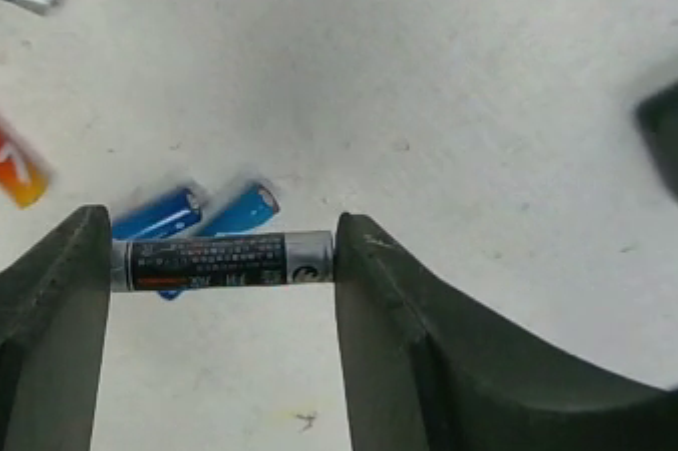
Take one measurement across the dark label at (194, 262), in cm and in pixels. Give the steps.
Actual span ≈ 3.0 cm
Edge pixels: (126, 266), (285, 259)
Apparent span = sqrt((285 - 126)^2 + (266 - 259)^2) = 159 px
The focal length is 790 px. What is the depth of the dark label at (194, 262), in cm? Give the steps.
Distance from the camera = focal length * actual span / apparent span = 790 * 3.0 / 159 = 14.9 cm
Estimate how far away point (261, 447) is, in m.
0.269
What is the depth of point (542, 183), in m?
0.225
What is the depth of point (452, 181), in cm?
22.4
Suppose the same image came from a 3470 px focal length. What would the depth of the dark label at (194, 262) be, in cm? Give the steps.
Distance from the camera = focal length * actual span / apparent span = 3470 * 3.0 / 159 = 65.5 cm
